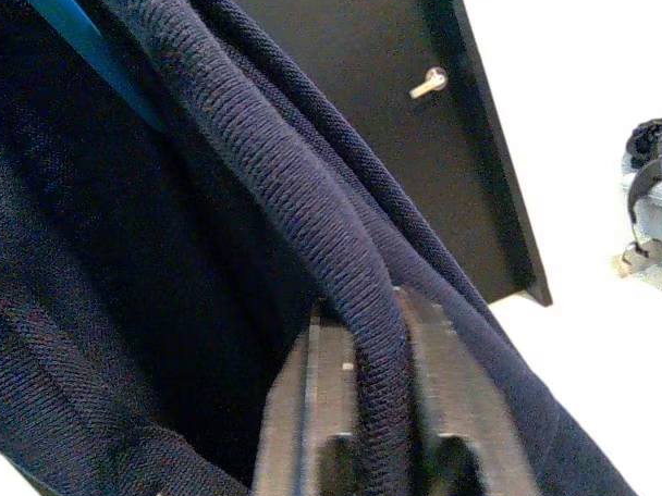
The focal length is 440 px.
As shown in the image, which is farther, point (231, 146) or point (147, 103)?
point (147, 103)

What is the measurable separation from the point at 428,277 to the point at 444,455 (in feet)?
0.14

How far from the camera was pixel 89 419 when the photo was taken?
0.280 feet

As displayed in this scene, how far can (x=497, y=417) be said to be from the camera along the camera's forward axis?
0.209 ft

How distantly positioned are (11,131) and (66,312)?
0.04m

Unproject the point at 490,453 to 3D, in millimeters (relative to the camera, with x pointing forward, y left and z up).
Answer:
(59, -21, -27)

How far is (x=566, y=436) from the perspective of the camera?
107 mm

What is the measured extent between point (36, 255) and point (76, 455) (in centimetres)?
4.5

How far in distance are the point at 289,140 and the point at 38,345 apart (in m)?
0.07

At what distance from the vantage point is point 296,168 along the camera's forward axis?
0.07 meters

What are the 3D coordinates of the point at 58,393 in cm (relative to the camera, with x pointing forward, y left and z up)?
(8.6, 5.3, -2.8)

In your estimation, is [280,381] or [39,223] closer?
[280,381]

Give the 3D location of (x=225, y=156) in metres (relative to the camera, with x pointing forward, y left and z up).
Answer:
(0.070, 0.017, 0.015)

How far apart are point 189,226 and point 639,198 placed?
4.177 feet

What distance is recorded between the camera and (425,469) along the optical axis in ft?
0.21

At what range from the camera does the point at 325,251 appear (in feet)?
0.23

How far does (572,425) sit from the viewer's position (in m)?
0.11

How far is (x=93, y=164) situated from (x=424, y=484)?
0.340 feet

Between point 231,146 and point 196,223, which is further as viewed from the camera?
point 196,223

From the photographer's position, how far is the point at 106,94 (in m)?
0.11

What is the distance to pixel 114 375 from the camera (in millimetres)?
105
